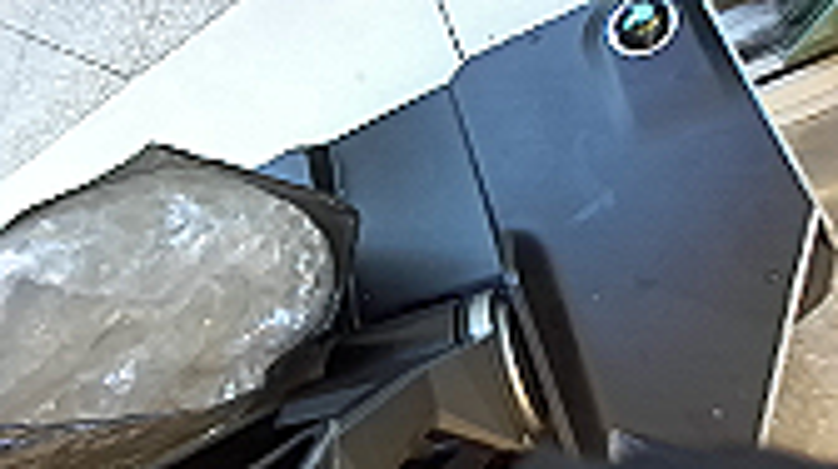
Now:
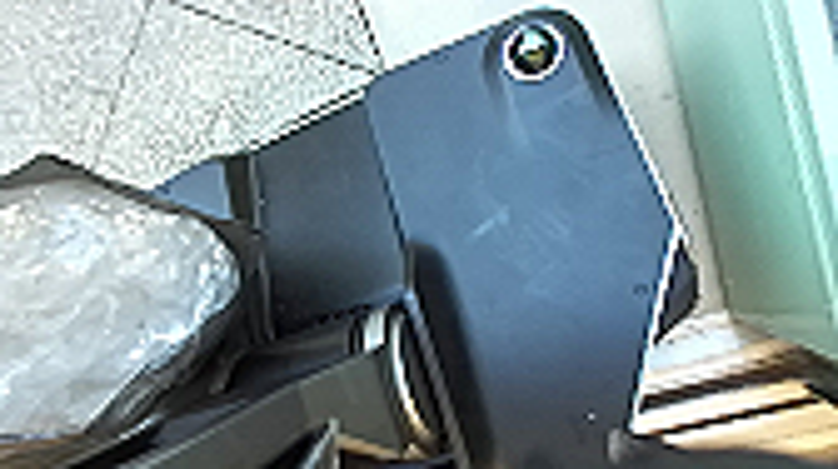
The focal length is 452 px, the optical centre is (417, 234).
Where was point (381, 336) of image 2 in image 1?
[488, 323]
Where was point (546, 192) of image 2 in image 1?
[656, 173]
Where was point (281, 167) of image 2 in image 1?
[361, 157]
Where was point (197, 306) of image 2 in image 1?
[297, 292]
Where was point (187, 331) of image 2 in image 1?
[290, 316]
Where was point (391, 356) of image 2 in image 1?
[501, 342]
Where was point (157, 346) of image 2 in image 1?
[265, 331]
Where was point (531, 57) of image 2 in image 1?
[637, 31]
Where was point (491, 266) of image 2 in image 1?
[595, 253]
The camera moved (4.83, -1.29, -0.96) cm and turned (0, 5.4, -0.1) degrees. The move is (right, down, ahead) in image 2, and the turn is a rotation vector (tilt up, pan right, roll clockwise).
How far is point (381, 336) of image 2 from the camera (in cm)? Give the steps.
Same point in image 1: (488, 323)
Lens distortion: small
Without the rotation = (488, 323) rotated by (0, -5.4, 0.1) degrees = (445, 322)
Disparity in x = 445 − 381 = 64 px
Pixels from centre = 445 − 417 = 28 px
Depth = (focal length × move right − pixels from centre × move ahead) / disparity = (452 × 4.83 − 28 × (-0.96)) / 64 = (2183.16 − (-26.88)) / 64 = 2210.04 / 64 = 34.5 cm
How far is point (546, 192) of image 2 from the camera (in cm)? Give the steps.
Same point in image 1: (656, 173)
Lens distortion: small
Without the rotation = (656, 173) rotated by (0, -5.4, 0.1) degrees = (604, 176)
Disparity in x = 604 − 546 = 58 px
Pixels from centre = 604 − 417 = 187 px
Depth = (focal length × move right − pixels from centre × move ahead) / disparity = (452 × 4.83 − 187 × (-0.96)) / 58 = (2183.16 − (-179.52)) / 58 = 2362.68 / 58 = 40.7 cm
